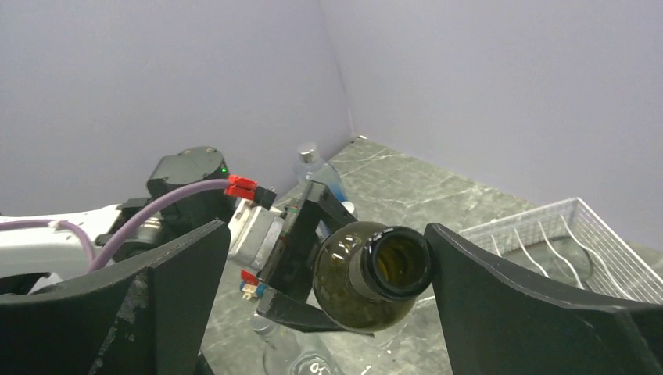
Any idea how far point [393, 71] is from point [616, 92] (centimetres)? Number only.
46
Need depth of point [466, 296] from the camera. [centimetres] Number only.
10
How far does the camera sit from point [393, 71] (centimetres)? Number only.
83
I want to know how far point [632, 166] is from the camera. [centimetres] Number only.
55
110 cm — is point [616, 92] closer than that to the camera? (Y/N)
Y
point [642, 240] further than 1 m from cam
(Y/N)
N
